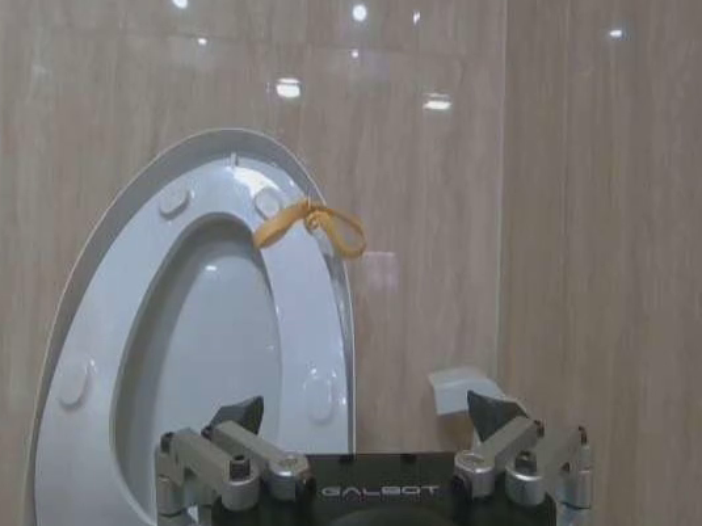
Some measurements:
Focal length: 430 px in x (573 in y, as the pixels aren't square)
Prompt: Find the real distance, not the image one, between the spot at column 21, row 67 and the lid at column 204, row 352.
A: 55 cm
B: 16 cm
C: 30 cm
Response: A

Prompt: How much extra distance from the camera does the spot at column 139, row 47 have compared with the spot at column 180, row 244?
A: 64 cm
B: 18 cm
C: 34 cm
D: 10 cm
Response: B

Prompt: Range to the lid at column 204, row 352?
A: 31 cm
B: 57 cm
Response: B

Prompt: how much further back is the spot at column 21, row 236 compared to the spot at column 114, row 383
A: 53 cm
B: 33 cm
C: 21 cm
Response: C

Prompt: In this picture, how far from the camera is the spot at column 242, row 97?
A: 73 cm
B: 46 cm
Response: A

